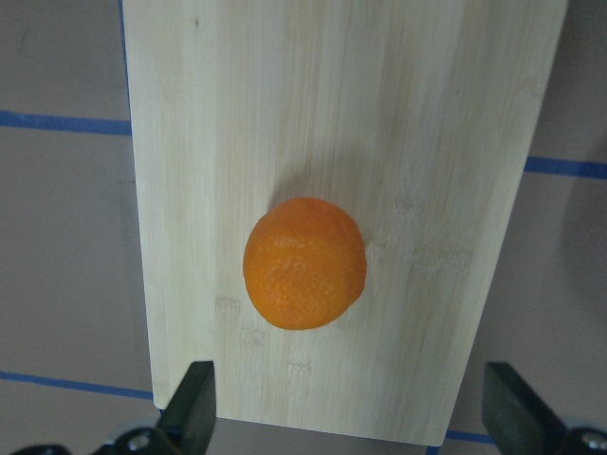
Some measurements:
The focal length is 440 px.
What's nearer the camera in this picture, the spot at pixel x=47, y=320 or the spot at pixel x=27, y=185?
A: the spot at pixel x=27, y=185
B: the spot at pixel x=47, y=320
A
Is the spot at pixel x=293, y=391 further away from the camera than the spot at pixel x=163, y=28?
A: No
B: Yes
B
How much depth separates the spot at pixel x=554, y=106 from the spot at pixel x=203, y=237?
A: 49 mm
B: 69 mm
A
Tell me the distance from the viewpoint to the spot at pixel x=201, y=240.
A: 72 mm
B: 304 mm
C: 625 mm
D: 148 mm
B
